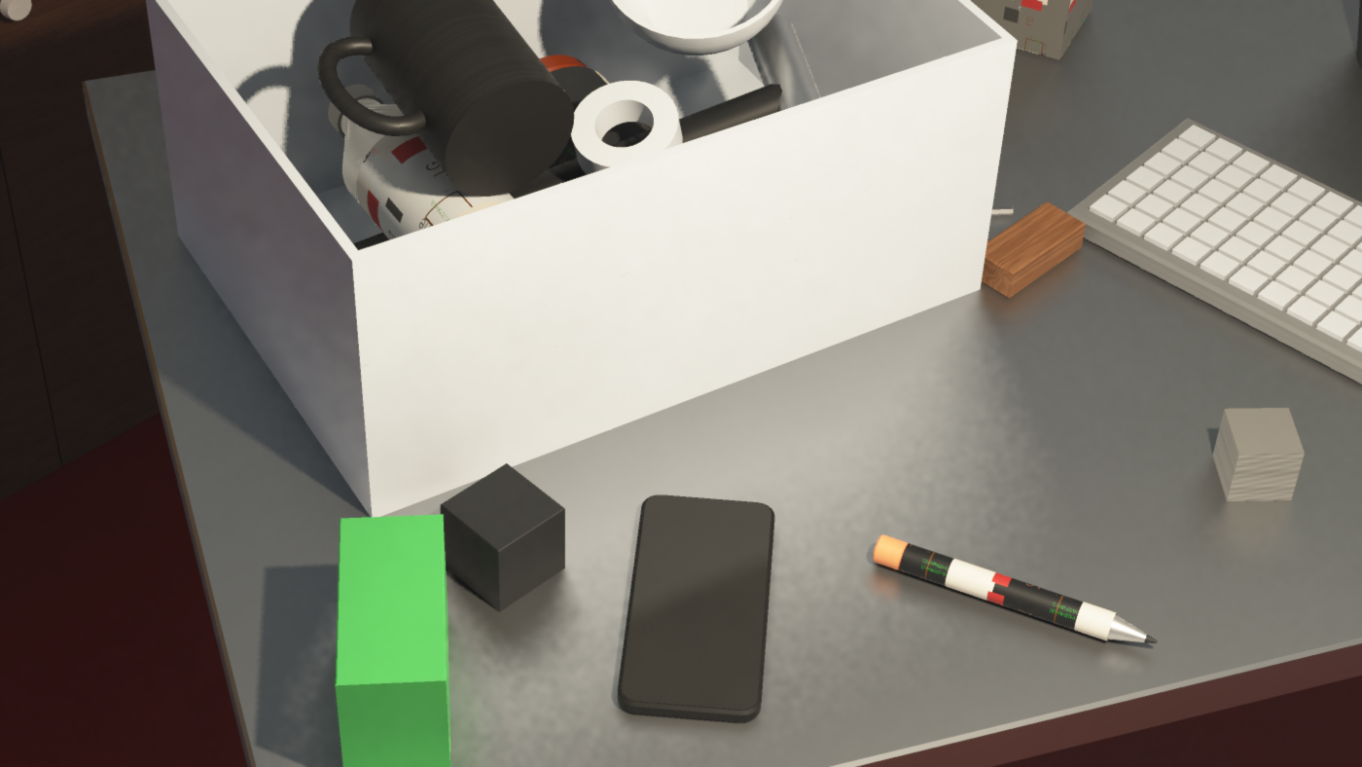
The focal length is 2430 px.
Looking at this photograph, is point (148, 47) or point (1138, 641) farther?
point (148, 47)

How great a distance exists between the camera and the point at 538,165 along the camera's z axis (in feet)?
4.12

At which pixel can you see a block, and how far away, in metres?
(1030, 248), 1.381 metres

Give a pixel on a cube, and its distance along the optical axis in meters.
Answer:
(504, 536), 1.167 meters

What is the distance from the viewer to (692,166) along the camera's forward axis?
1199 millimetres

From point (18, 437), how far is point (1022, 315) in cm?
135.9

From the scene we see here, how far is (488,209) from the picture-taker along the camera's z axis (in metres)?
1.15

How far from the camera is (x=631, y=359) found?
126.3 centimetres

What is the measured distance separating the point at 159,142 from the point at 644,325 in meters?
0.38

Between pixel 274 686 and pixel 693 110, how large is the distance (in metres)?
0.51

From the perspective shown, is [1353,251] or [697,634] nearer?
[697,634]

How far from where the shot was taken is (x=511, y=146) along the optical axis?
1.24m

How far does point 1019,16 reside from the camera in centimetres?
154.6

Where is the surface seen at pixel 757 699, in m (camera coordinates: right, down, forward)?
(0.036, 0.149, 1.143)

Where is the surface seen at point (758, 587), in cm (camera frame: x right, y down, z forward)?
(3.8, 10.0, 119.6)

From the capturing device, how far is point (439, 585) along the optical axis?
1.11 metres

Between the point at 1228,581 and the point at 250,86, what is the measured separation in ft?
1.95

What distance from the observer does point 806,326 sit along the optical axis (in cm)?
132.2

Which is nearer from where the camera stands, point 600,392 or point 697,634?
point 697,634
